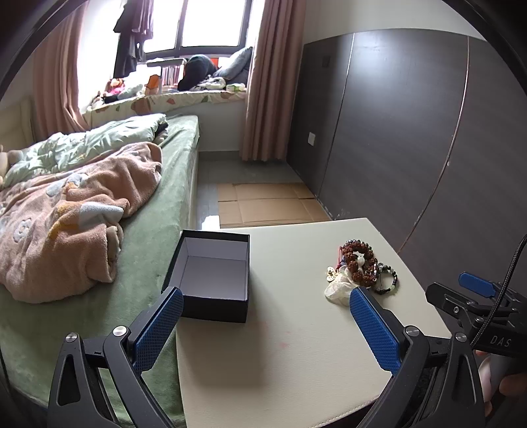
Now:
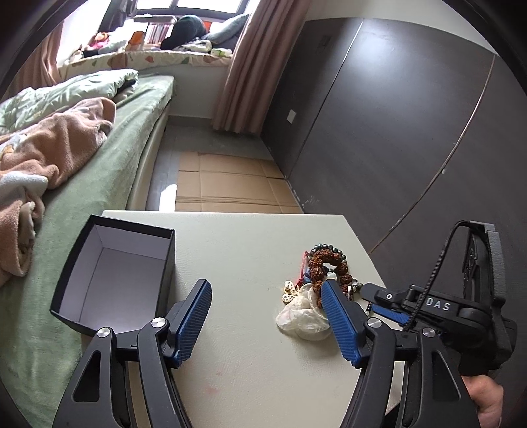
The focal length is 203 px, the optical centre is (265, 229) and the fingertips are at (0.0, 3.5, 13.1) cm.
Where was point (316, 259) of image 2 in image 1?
[347, 248]
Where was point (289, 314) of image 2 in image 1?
[333, 287]
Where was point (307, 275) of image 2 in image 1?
[342, 261]
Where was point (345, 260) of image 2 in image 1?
[371, 250]
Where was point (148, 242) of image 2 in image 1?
[228, 246]
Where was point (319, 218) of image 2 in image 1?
[346, 222]
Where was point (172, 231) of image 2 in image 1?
[248, 236]
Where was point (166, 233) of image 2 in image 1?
[244, 238]
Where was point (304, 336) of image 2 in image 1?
[346, 302]
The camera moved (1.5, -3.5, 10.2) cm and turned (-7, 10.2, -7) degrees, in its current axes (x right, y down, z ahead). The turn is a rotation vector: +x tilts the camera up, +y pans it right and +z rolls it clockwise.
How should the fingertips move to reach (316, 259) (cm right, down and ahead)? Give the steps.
Match in image 1: (347, 248)
Lens distortion: small
With the camera's turn undone = (347, 248) rotated by (7, -10.2, 7) degrees = (306, 230)
Shift in y = 230 - 259 = -29 px
Pixels from centre = 230 - 229 = 1 px
Depth = (focal length * move down - pixels from centre * move ahead) / shift = (203 * (-3.5) - 1 * 10.2) / (-29) = (-710.5 - 10.2) / (-29) = -720.7 / (-29) = 24.9 cm
Right of the camera: about 6.5 cm
Down from the camera: about 3.9 cm
Offset = (right, down, depth) - fingertips = (6.5, 3.9, 24.9) - (0.0, 3.5, 13.1) = (6.5, 0.4, 11.8) cm
Would the fingertips close on that exact spot? no
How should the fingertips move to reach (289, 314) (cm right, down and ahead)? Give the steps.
Match in image 1: (333, 287)
Lens distortion: small
With the camera's turn undone = (333, 287) rotated by (7, -10.2, 7) degrees = (288, 264)
Shift in y = 264 - 314 = -50 px
Pixels from centre = 264 - 229 = 35 px
Depth = (focal length * move down - pixels from centre * move ahead) / shift = (203 * (-3.5) - 35 * 10.2) / (-50) = (-710.5 - 357) / (-50) = -1067.5 / (-50) = 21.4 cm
Right of the camera: about 2.8 cm
Down from the camera: about 9.7 cm
Offset = (right, down, depth) - fingertips = (2.8, 9.7, 21.4) - (0.0, 3.5, 13.1) = (2.8, 6.2, 8.3) cm
Would the fingertips close on that exact spot? no
